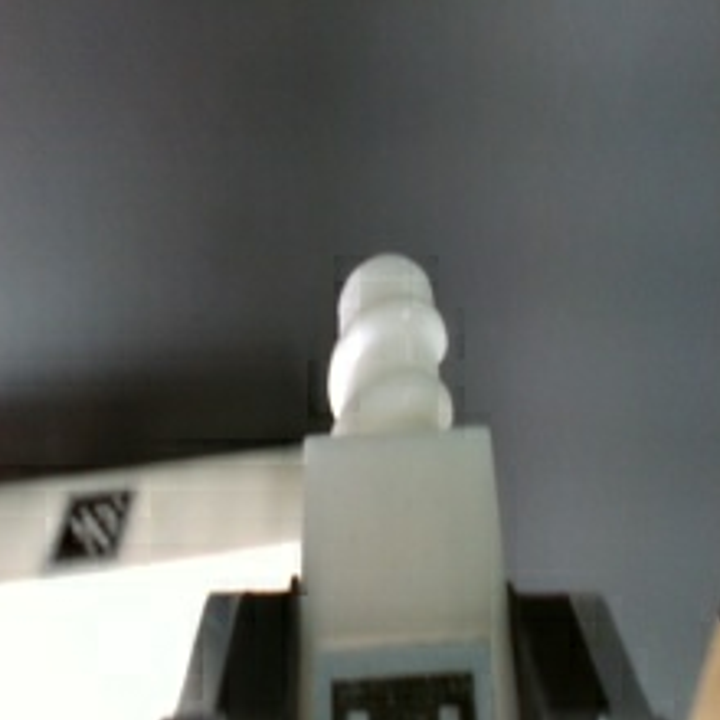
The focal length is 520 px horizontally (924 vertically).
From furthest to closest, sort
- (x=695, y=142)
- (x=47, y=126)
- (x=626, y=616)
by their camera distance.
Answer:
(x=626, y=616) → (x=695, y=142) → (x=47, y=126)

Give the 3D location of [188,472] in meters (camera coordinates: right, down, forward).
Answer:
(-0.059, 0.022, 0.179)

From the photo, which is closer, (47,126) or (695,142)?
(47,126)

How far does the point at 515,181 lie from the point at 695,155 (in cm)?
6.4

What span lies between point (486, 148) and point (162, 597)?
0.149 meters

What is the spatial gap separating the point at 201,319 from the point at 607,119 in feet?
0.453

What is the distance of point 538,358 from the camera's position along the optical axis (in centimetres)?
19.2

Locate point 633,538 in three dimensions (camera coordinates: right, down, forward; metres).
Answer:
(0.120, 0.044, 0.226)

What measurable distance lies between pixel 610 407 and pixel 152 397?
0.562ft

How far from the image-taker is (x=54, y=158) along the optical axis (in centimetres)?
15.1

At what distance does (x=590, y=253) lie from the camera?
182 mm

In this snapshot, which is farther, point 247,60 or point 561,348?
point 561,348

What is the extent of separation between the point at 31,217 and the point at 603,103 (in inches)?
7.02

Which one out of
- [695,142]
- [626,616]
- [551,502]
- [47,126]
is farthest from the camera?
[626,616]

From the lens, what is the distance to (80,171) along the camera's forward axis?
0.501 ft

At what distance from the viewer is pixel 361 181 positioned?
16.4 cm

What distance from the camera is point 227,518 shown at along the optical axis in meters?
0.171

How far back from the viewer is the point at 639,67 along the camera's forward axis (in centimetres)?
16.5

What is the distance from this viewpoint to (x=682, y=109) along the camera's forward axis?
0.170 metres

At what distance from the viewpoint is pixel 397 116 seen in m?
0.160

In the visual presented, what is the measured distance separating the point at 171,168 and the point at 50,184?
0.035m

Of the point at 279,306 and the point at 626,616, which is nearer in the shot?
the point at 279,306

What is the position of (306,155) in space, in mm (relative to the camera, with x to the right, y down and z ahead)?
(-17, -36, 160)
